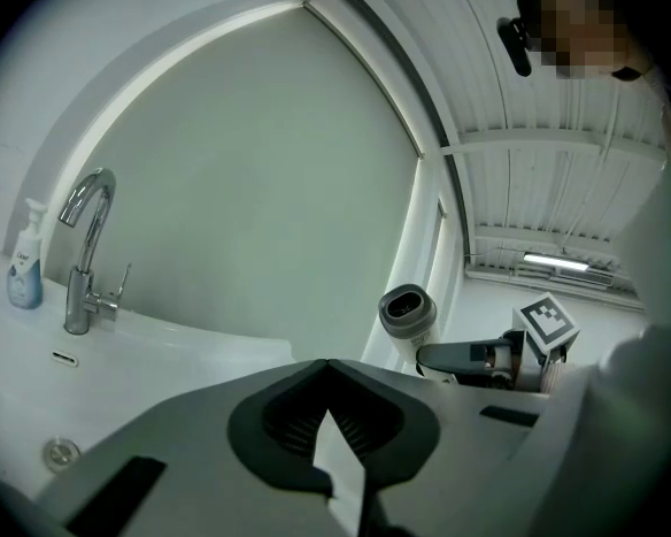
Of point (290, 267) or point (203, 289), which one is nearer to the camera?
point (203, 289)

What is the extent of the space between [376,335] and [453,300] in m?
2.028

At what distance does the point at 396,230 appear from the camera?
1216 millimetres

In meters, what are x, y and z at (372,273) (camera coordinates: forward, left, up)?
(1.052, -0.229, -0.027)

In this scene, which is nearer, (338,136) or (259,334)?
(259,334)

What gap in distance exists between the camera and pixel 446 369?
15.8cm

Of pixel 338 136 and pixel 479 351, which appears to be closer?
pixel 479 351

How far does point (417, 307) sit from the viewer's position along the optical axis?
0.186 meters

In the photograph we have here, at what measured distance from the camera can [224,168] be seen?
1.409ft

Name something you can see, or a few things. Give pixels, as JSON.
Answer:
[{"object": "curved chrome faucet", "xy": [85, 253]}, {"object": "pump bottle", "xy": [25, 260]}]

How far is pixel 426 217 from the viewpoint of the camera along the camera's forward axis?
1.222 m

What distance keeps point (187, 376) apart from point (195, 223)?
1.279ft

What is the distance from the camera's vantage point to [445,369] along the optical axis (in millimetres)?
159

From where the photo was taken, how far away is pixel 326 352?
0.845m

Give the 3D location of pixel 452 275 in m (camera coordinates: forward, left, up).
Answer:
(2.193, -1.629, -0.082)

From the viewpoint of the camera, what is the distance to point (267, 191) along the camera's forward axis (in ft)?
1.774

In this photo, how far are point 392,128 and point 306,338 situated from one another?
1514mm

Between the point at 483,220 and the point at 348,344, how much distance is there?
8.853 feet
